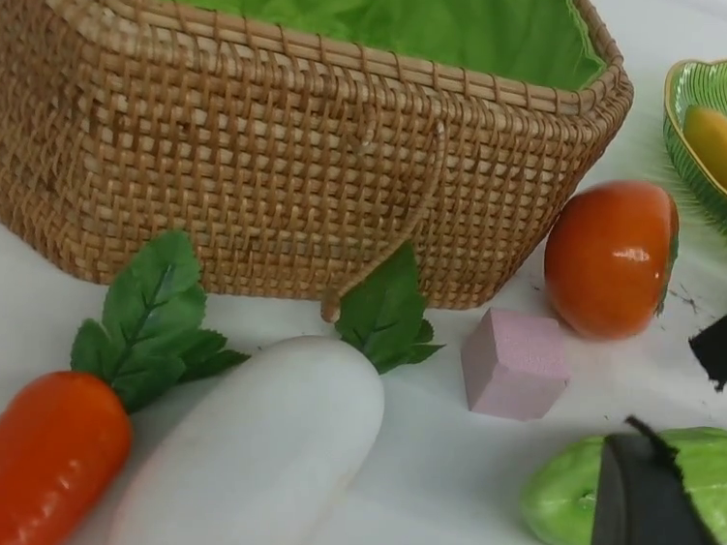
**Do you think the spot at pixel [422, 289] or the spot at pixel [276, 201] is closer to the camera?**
the spot at pixel [276, 201]

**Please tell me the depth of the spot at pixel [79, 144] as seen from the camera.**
approx. 0.318m

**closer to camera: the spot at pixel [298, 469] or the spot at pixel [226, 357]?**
the spot at pixel [298, 469]

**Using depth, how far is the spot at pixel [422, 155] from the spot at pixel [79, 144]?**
approx. 0.127m

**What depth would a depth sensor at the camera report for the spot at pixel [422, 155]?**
approx. 0.344m

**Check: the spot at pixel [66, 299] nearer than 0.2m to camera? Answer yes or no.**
no

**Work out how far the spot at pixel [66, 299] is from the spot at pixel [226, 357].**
approx. 0.070m

